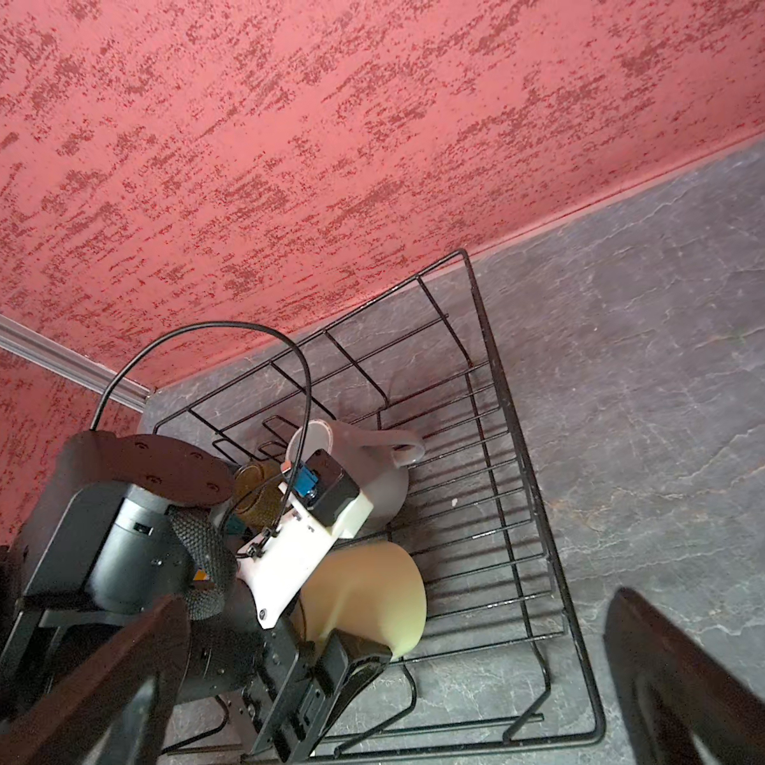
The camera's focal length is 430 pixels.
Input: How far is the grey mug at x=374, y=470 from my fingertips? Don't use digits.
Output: two hundred eighty-six millimetres
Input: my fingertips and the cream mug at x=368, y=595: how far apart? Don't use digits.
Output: two hundred eleven millimetres
